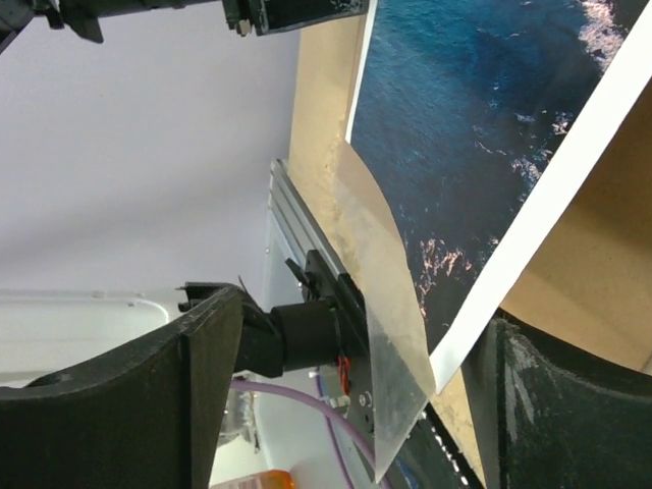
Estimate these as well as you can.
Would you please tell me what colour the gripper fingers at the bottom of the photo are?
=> The gripper fingers are black.
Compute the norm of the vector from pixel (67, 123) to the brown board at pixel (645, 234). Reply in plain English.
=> About 57.7 centimeters apart.
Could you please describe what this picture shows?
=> A gripper's two dark fingers are close to the white edge of a picture of dark blue water, with a translucent sheet peeling at its corner and robotic equipment in the background.
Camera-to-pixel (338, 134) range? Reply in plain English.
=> The depth is 42.6 centimeters.
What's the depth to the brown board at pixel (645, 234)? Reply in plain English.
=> Roughly 15.5 centimeters from the viewpoint.
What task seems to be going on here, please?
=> Peeling a film off a picture
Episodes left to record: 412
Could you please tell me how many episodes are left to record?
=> There are 412 episodes left to record.
